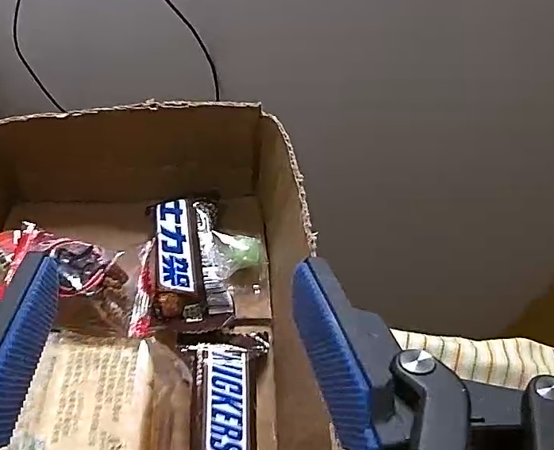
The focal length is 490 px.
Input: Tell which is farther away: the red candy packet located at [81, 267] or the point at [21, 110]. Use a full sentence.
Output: Between the red candy packet located at [81, 267] and the point at [21, 110], the greater distance from the camera belongs to the point at [21, 110].
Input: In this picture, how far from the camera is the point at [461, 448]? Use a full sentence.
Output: The camera depth at the point at [461, 448] is 0.065 metres.
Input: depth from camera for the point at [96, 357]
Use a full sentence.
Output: The camera is separated from the point at [96, 357] by 0.180 metres.
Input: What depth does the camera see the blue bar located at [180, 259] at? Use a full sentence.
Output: The blue bar located at [180, 259] is at a depth of 0.224 metres.
